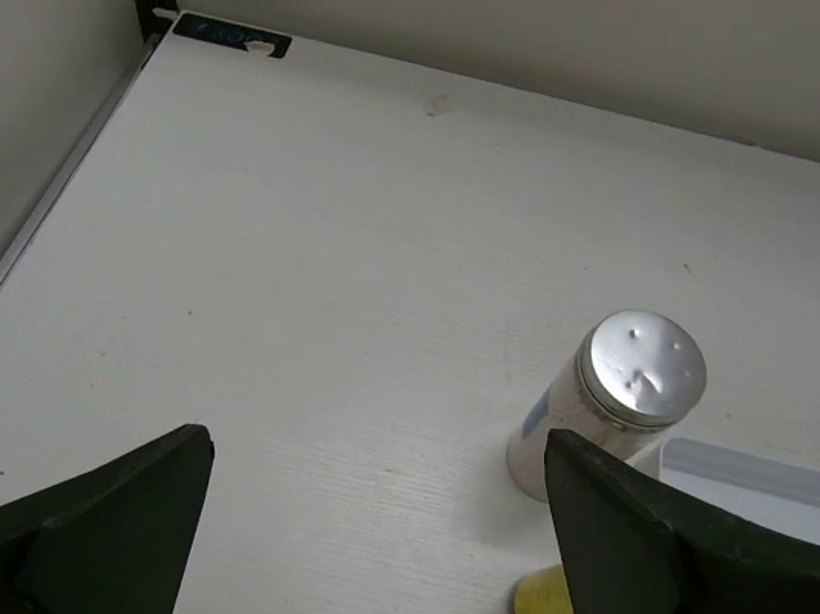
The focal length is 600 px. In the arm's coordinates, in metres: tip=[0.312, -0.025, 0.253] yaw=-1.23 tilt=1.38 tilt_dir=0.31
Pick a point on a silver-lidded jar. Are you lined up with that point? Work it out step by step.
Silver-lidded jar: at (633, 378)
Where the gripper would land, going straight down: (336, 590)
Gap right in the picture ≈ 0.127 m
Gap up in the picture ≈ 0.073 m
Picture right, in the arm's axes = (cos(yaw), sin(yaw)) = (cos(-1.23), sin(-1.23)) = (0.334, -0.942)
Picture up, in the arm's axes = (-sin(yaw), cos(yaw)) = (0.942, 0.334)
Move = gap right * picture right + gap up * picture up = 0.127 * (0.334, -0.942) + 0.073 * (0.942, 0.334) = (0.111, -0.095) m
New position = tip + move = (0.312, -0.025) + (0.111, -0.095) = (0.423, -0.120) m
Length of the move = sqrt(0.111^2 + (-0.095)^2) = 0.146 m
Lined up (within 0.02 m)? 0.146 >= 0.02, so no
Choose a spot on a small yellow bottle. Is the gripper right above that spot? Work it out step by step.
Small yellow bottle: at (541, 613)
Where the gripper would land, going straight down: (336, 590)
Gap right in the picture ≈ 0.107 m
Gap up in the picture ≈ -0.018 m
Picture right, in the arm's axes = (cos(yaw), sin(yaw)) = (cos(-1.23), sin(-1.23)) = (0.334, -0.942)
Picture up, in the arm's axes = (-sin(yaw), cos(yaw)) = (0.942, 0.334)
Move = gap right * picture right + gap up * picture up = 0.107 * (0.334, -0.942) + (-0.018) * (0.942, 0.334) = (0.019, -0.107) m
New position = tip + move = (0.312, -0.025) + (0.019, -0.107) = (0.331, -0.132) m
Length of the move = sqrt(0.019^2 + (-0.107)^2) = 0.109 m
Lined up (within 0.02 m)? 0.109 >= 0.02, so no
